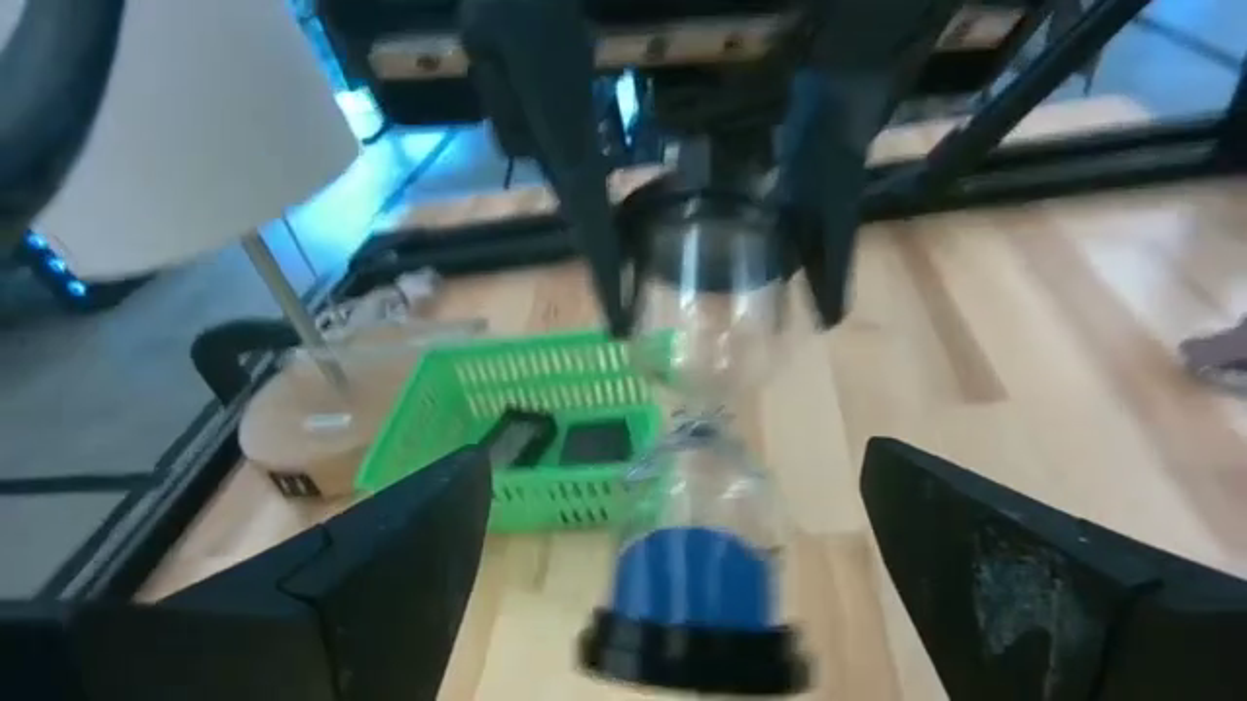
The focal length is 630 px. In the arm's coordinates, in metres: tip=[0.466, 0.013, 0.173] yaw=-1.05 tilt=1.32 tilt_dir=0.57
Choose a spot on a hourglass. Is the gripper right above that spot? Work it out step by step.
Hourglass: at (690, 633)
Spot straight below the gripper: (697, 518)
Gap right in the image ≈ -0.004 m
Gap up in the image ≈ -0.017 m
Image right, in the arm's axes = (cos(yaw), sin(yaw)) = (cos(-1.05), sin(-1.05)) = (0.498, -0.867)
Image up, in the arm's axes = (-sin(yaw), cos(yaw)) = (0.867, 0.498)
Move = gap right · image right + gap up · image up = -0.004 · (0.498, -0.867) + (-0.017) · (0.867, 0.498) = (-0.017, -0.005) m
Goal = tip + move = (0.466, 0.013) + (-0.017, -0.005) = (0.449, 0.008) m
Distance to move = √((-0.017)² + (-0.005)²) = 0.018 m
Lined up (within 0.02 m)? 0.018 < 0.02, so yes
